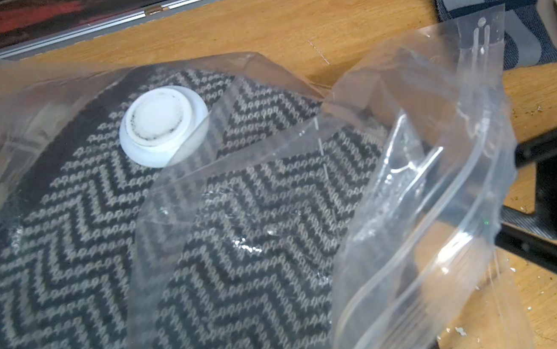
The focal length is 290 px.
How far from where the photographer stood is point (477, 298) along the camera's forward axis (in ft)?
0.795

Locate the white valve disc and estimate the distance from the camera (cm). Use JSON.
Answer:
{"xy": [162, 124], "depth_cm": 18.0}

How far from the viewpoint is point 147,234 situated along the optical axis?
16.2 centimetres

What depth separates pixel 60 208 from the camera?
0.575 ft

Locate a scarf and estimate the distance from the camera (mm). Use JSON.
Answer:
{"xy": [219, 258], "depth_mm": 152}

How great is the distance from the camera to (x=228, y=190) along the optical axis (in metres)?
0.167

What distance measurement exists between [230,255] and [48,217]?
101 mm

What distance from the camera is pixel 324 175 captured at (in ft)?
0.515

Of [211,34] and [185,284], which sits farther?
[211,34]

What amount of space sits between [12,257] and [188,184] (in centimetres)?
9.2

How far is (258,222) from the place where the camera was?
0.155 m

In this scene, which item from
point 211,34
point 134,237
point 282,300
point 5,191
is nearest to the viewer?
point 282,300

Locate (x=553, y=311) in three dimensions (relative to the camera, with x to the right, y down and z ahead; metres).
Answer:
(0.264, 0.122, 0.225)

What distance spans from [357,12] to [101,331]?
0.436 meters

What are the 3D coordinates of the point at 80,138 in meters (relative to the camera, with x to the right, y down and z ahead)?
(-0.115, -0.018, 0.194)

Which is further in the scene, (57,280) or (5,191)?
(5,191)

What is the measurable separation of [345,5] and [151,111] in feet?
1.139

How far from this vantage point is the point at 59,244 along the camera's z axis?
166mm

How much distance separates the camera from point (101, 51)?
44.1cm
